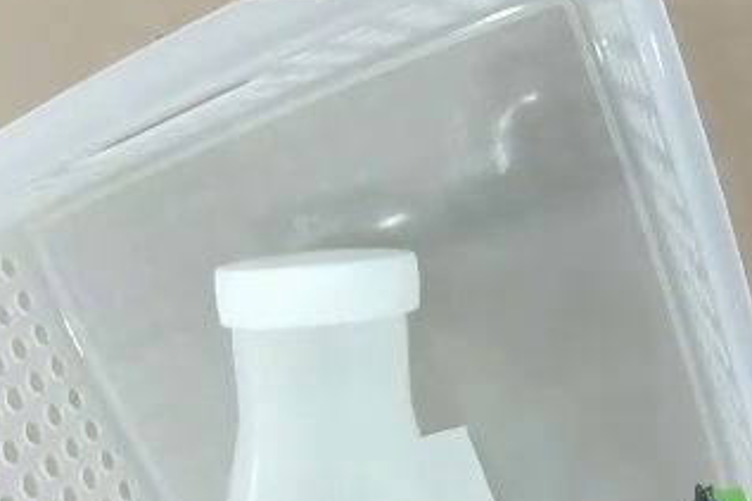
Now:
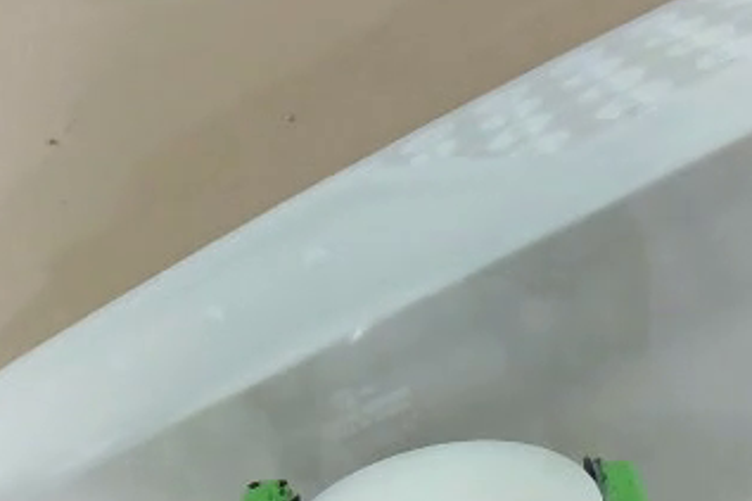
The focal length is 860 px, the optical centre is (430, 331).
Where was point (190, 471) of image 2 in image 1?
[198, 261]
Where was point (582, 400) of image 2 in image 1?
[450, 250]
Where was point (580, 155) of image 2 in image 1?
[335, 0]
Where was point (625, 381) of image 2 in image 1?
[480, 241]
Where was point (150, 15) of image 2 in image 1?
out of view
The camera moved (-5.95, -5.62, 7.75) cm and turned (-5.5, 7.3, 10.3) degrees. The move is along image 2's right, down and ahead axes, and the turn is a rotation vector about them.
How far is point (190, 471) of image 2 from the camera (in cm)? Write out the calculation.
Match in image 1: (198, 261)
Lens distortion: too large to triangulate
Depth ≈ 16.2 cm
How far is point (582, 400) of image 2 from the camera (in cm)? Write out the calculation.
Match in image 1: (450, 250)
Lens distortion: small
Corrected for the turn = (450, 250) rotated by (5.5, -7.3, -10.3) degrees = (317, 173)
Disparity in x = 317 − 582 = -265 px
Pixels from centre = 317 − 430 = -113 px
Depth = (focal length × move right − pixels from centre × move ahead) ÷ disparity = (860 × (-5.95) − (-113) × 7.75) ÷ (-265) = (-5117 − (-875.75)) ÷ (-265) = -4241.25 ÷ (-265) = 16.0 cm
